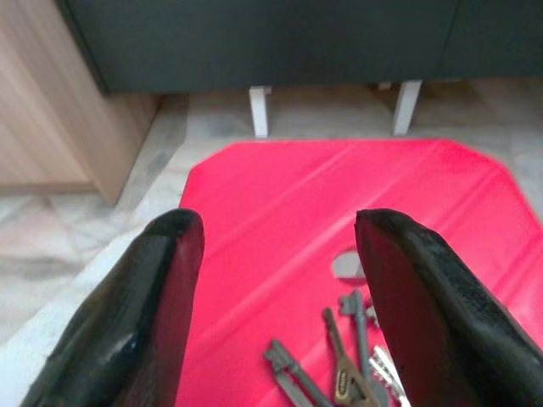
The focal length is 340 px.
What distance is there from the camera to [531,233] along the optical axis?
0.743 feet

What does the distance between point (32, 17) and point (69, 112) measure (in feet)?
0.58

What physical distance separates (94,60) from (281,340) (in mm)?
799

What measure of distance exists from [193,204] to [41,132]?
0.63m

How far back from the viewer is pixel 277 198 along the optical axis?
0.828ft

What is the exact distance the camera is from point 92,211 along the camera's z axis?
87.9cm

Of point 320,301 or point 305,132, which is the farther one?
point 305,132

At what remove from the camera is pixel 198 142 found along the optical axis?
1.03 meters

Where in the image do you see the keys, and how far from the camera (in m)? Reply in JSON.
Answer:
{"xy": [338, 370], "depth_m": 0.176}

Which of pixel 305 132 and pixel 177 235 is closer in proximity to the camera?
pixel 177 235

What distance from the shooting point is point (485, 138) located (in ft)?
3.05

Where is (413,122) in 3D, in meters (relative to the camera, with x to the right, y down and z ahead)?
(0.424, -0.229, 1.002)

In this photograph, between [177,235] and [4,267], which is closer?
[177,235]

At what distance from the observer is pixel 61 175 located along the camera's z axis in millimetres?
802

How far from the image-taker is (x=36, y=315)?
0.71 metres

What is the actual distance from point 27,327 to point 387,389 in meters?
0.78

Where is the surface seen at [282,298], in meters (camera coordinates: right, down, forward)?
(0.007, 0.059, 0.206)

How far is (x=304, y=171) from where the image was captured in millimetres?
270
